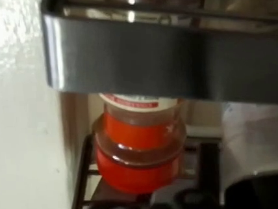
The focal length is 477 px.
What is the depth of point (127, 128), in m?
0.21
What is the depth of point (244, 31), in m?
0.14
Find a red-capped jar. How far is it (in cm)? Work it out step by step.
Pixel: (138, 143)
Edges: (95, 143), (183, 149)
Size in pixels = √((183 − 95)² + (149 − 143)²) = 88 px
Physical size ≈ 4.1 cm
Distance = focal length × physical size / size in pixels = 477 × 4.1 / 88 = 22.2 cm
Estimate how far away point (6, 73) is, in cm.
20.9
